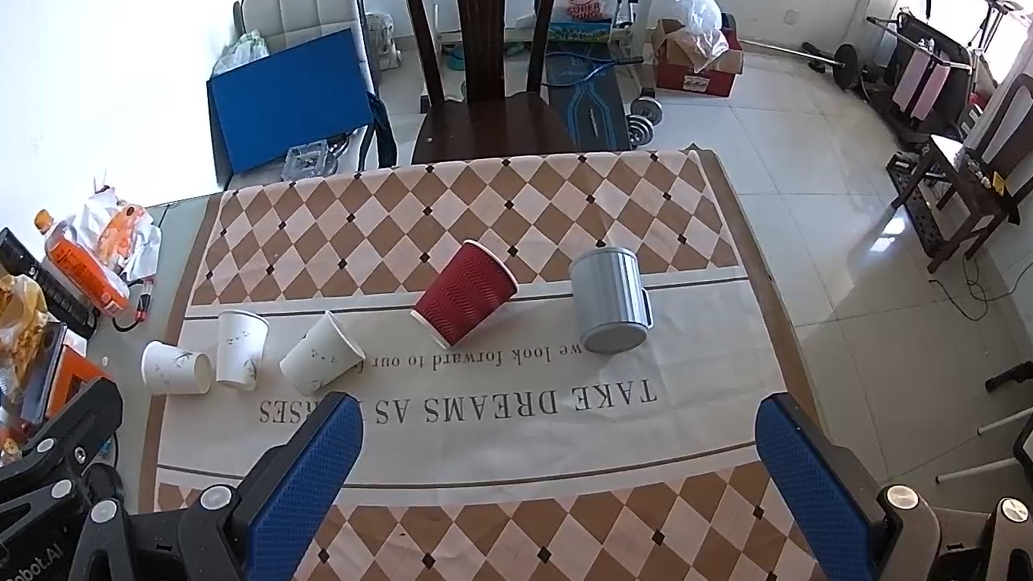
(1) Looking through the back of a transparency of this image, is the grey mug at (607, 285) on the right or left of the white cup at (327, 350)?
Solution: Left.
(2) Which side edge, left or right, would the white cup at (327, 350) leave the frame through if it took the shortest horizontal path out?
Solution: Left.
